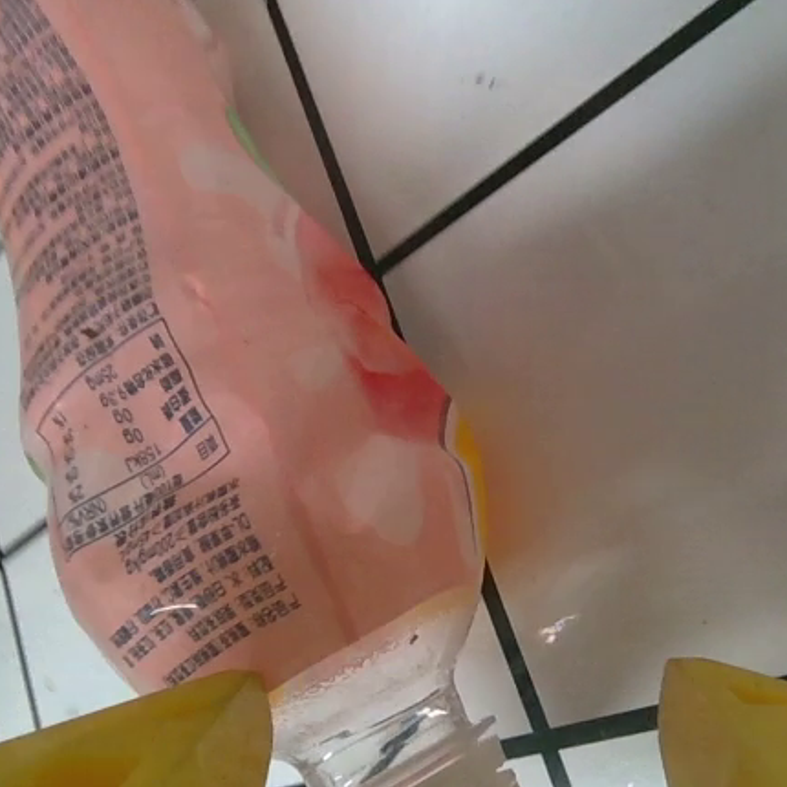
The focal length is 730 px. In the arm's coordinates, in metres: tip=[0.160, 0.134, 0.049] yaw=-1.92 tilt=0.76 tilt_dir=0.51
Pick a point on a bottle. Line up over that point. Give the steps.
Bottle: pixel (255, 465)
Going straight down, the gripper lands at: (600, 628)
Offset right in the image ≈ -0.023 m
Offset up in the image ≈ 0.031 m
Image right, in the arm's axes = (cos(yaw), sin(yaw)) = (cos(-1.92), sin(-1.92)) = (-0.342, -0.940)
Image up, in the arm's axes = (-sin(yaw), cos(yaw)) = (0.940, -0.342)
Move = offset right × image right + offset up × image up = -0.023 × (-0.342, -0.940) + 0.031 × (0.940, -0.342) = (0.037, 0.011) m
New position = tip + move = (0.160, 0.134) + (0.037, 0.011) = (0.197, 0.145) m
Distance to move = √(0.037² + 0.011²) = 0.039 m
Lined up before moving (within 0.02 m)? 0.039 ≥ 0.02, so no
